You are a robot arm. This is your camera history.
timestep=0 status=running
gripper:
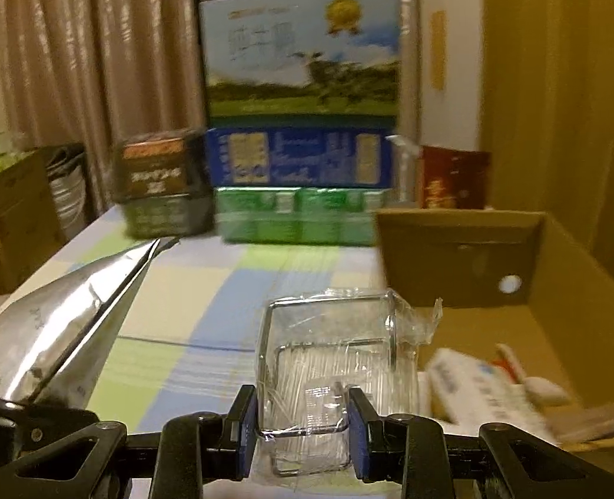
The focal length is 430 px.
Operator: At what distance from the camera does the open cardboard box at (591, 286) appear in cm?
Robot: 35.5 centimeters
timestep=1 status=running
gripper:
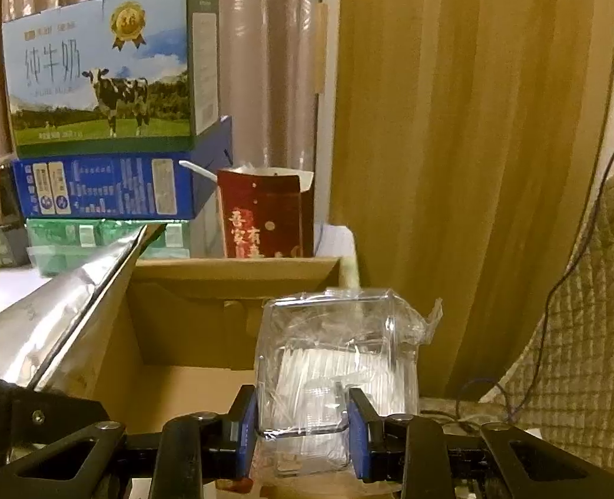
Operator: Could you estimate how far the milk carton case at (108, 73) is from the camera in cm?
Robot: 45.0 centimeters
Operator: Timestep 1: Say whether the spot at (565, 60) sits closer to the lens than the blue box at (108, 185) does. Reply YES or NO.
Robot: NO
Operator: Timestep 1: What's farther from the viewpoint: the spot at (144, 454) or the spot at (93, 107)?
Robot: the spot at (93, 107)
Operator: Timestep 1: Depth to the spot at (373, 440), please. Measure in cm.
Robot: 9.1 centimeters
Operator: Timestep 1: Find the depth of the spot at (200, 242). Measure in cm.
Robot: 56.8 centimeters
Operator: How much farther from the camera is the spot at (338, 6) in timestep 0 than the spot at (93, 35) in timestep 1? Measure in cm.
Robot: 8.7 centimeters
